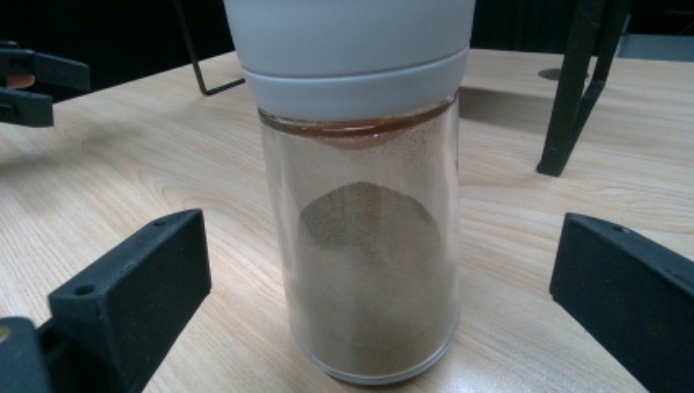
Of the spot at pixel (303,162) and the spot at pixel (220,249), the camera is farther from the spot at pixel (220,249).
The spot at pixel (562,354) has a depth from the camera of 0.125 m.
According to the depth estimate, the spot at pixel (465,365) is 0.125 m from the camera.
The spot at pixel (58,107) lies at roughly 0.423 m from the camera.
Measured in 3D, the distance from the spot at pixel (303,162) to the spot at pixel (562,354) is 0.115 m.
